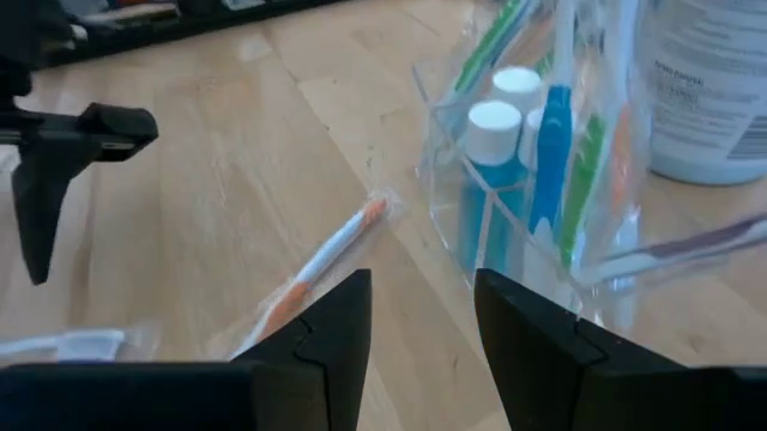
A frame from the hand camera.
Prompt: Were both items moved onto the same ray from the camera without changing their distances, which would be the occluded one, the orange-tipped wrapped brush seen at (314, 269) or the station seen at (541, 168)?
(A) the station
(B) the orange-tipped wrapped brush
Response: (B) the orange-tipped wrapped brush

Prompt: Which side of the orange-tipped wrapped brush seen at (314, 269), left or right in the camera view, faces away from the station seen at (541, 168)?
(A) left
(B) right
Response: (A) left

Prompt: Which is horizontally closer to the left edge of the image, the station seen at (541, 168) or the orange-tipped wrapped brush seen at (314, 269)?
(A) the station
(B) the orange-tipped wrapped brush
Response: (B) the orange-tipped wrapped brush

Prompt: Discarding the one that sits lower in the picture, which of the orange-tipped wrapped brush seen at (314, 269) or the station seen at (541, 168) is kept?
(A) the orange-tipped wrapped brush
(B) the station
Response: (B) the station

